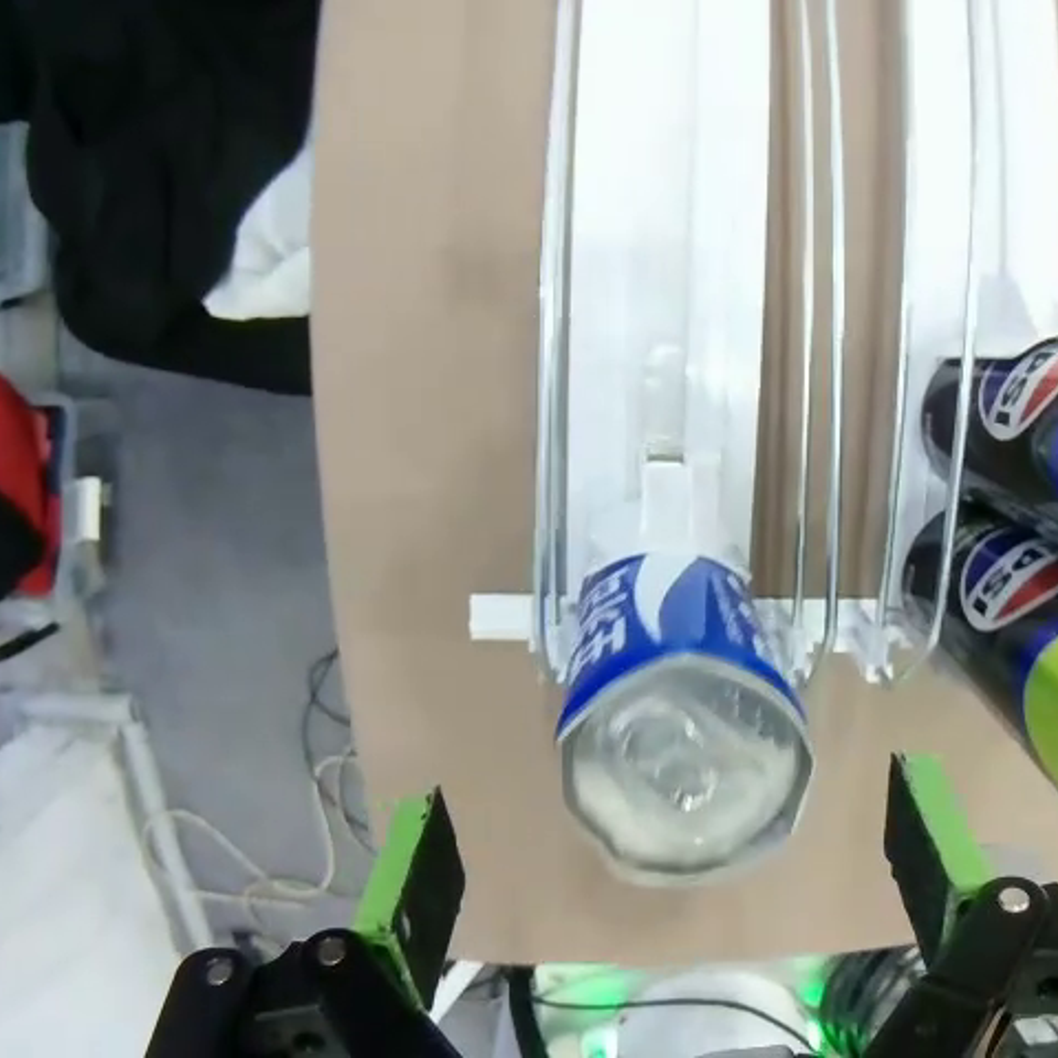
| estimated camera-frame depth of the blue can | 0.15 m |
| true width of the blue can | 0.05 m |
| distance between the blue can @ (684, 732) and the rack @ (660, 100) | 0.21 m |
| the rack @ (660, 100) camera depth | 0.25 m |
